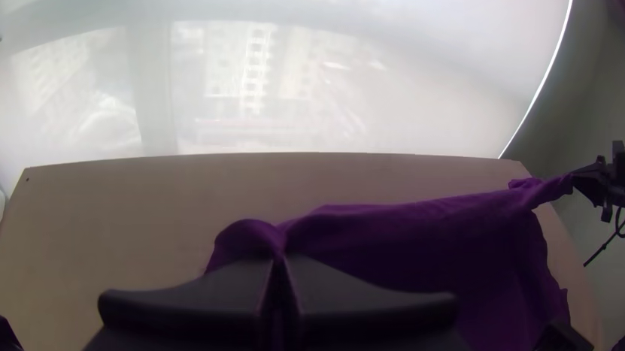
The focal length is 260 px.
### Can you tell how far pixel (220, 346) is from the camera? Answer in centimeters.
3.5 cm, roughly.

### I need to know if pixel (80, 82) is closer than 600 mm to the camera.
Yes.

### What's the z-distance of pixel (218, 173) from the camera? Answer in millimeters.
The depth is 298 mm.

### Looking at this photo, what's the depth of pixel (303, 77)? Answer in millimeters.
I'd estimate 522 mm.

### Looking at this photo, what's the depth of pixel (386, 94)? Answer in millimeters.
Roughly 609 mm.

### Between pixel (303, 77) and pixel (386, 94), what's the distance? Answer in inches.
Around 8.7 in, point to point.

